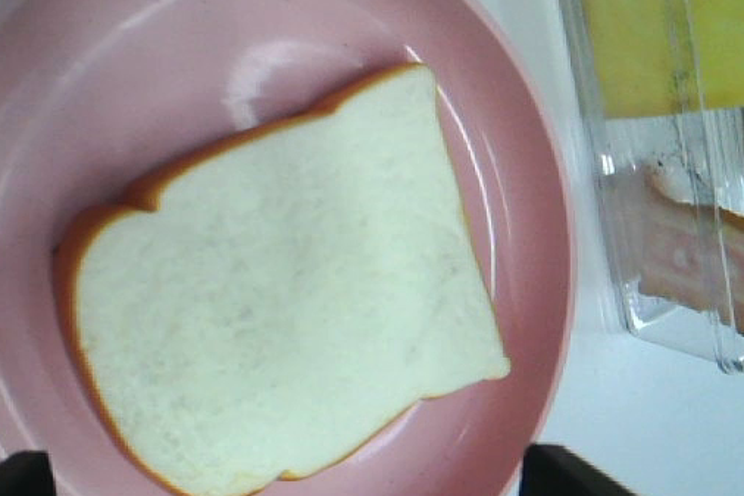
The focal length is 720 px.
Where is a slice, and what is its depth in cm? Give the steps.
Position in the image: (277, 292)
Edges: (87, 384), (463, 222)
Span in the image = √((463 - 87)² + (384 - 222)²) = 409 px
Real span ≈ 12.7 cm
Depth = focal length · real span / span in the image = 720 · 12.7 / 409 = 22.4 cm
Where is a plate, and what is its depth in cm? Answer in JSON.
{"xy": [80, 89], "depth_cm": 19.4}
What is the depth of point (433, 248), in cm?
23.1
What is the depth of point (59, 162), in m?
0.195
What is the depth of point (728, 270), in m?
0.258
